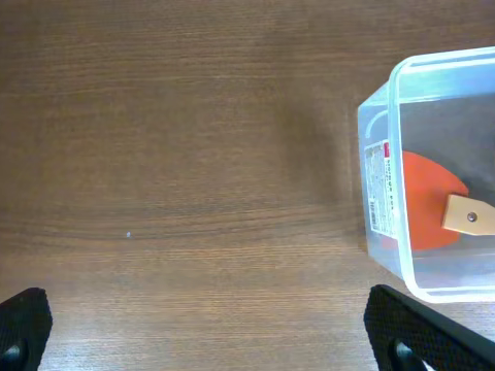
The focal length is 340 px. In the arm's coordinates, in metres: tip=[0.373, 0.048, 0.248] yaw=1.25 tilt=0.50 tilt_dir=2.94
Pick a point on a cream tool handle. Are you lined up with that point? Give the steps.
Cream tool handle: at (473, 217)
Spot straight below the gripper: (225, 227)
Offset right in the image ≈ 0.242 m
Offset up in the image ≈ 0.014 m
Image right, in the arm's axes = (cos(yaw), sin(yaw)) = (cos(1.25), sin(1.25)) = (0.315, 0.949)
Image up, in the arm's axes = (-sin(yaw), cos(yaw)) = (-0.949, 0.315)
Move = offset right · image right + offset up · image up = 0.242 · (0.315, 0.949) + 0.014 · (-0.949, 0.315) = (0.063, 0.234) m
Target = tip + move = (0.373, 0.048) + (0.063, 0.234) = (0.436, 0.282) m
Length of the move = √(0.063² + 0.234²) = 0.242 m
Lined up (within 0.02 m)? 0.242 ≥ 0.02, so no
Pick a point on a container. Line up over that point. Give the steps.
Container: at (437, 113)
Spot straight below the gripper: (225, 227)
Offset right in the image ≈ 0.217 m
Offset up in the image ≈ 0.120 m
Image right, in the arm's axes = (cos(yaw), sin(yaw)) = (cos(1.25), sin(1.25)) = (0.315, 0.949)
Image up, in the arm's axes = (-sin(yaw), cos(yaw)) = (-0.949, 0.315)
Move = offset right · image right + offset up · image up = 0.217 · (0.315, 0.949) + 0.120 · (-0.949, 0.315) = (-0.046, 0.244) m
Target = tip + move = (0.373, 0.048) + (-0.046, 0.244) = (0.327, 0.292) m
Length of the move = √((-0.046)² + 0.244²) = 0.248 m
Lined up before moving (within 0.02 m)? 0.248 ≥ 0.02, so no
